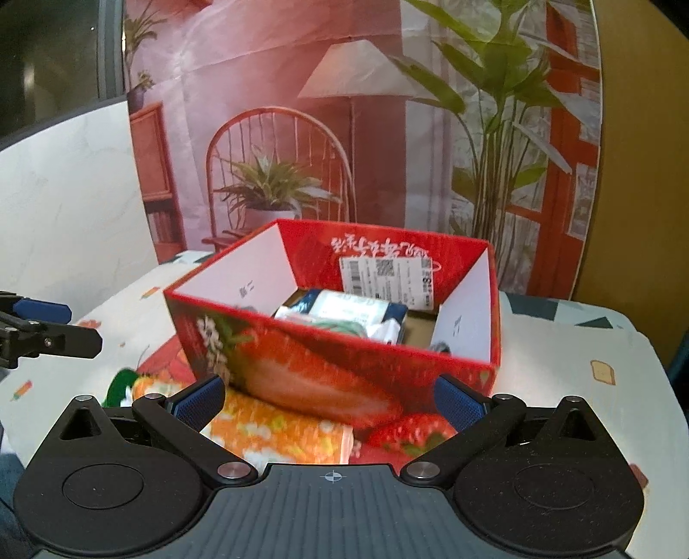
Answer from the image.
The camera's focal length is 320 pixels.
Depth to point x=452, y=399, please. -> 10.8 centimetres.
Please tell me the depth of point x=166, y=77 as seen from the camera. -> 66.3 centimetres.
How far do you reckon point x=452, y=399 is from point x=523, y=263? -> 59.1 centimetres.
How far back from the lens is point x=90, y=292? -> 110.3 centimetres.
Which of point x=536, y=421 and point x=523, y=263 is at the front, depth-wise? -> Point x=536, y=421.
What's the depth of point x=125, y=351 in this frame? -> 41.7 centimetres.
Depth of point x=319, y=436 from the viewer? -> 26.8 centimetres.
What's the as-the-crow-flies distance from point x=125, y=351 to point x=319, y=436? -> 34.1 centimetres.
